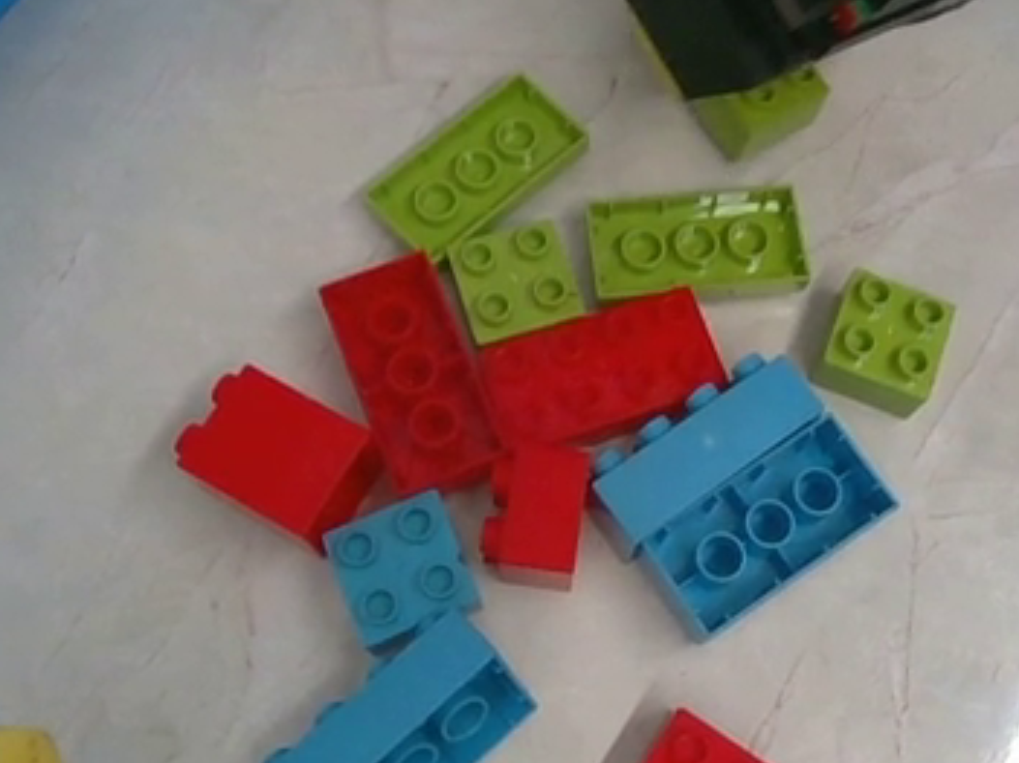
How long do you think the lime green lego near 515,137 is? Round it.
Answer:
6 centimeters
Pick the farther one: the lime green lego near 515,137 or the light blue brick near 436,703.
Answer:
the lime green lego
